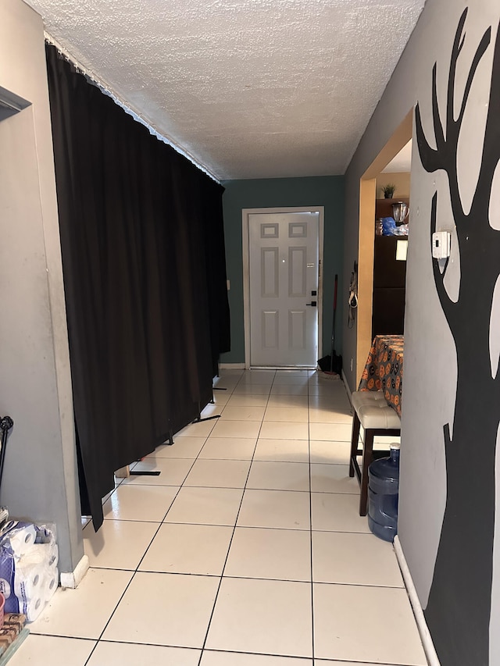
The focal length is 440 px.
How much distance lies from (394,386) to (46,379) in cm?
171

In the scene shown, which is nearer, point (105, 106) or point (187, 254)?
point (105, 106)

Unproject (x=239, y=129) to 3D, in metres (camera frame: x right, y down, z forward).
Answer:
(-0.07, -1.44, 3.08)

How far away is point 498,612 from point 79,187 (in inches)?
80.0

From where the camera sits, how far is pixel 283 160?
4098mm

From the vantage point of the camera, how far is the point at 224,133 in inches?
125

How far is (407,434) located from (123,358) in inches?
56.2

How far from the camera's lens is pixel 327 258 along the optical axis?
5086 millimetres

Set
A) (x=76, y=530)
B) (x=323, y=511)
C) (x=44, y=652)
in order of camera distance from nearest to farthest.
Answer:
1. (x=44, y=652)
2. (x=76, y=530)
3. (x=323, y=511)

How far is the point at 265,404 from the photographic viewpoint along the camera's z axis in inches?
162

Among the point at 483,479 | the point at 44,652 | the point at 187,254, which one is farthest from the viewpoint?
the point at 187,254

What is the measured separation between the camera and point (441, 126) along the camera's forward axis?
139 cm

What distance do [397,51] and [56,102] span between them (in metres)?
1.50

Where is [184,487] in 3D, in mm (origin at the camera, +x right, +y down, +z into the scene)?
(-395, 936, 2637)

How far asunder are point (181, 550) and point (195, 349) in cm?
156

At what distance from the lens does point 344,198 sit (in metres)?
4.90

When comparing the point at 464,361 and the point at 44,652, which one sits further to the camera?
the point at 44,652

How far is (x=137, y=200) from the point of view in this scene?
2443 millimetres

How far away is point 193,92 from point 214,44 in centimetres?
56

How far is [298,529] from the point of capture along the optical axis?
221 centimetres

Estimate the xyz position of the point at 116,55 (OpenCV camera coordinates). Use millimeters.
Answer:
(-597, -1244, 1954)

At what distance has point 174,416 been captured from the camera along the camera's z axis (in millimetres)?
3016

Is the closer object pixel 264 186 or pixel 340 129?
pixel 340 129
